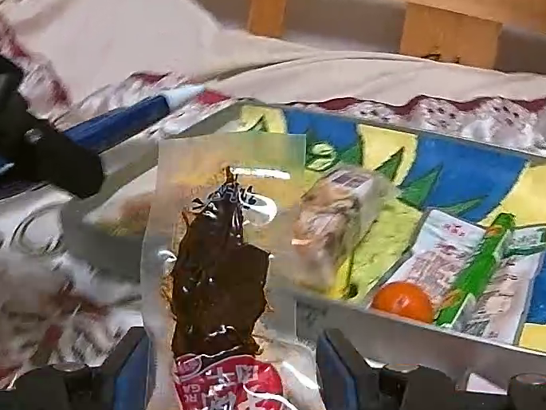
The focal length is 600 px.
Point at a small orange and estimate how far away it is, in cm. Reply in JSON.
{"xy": [399, 298], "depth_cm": 29.1}
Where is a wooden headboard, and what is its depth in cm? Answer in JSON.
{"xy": [457, 10], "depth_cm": 64.9}
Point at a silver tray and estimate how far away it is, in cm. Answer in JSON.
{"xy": [386, 338], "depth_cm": 28.6}
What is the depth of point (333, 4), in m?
0.700
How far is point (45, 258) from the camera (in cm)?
39.2
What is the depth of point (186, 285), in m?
0.154
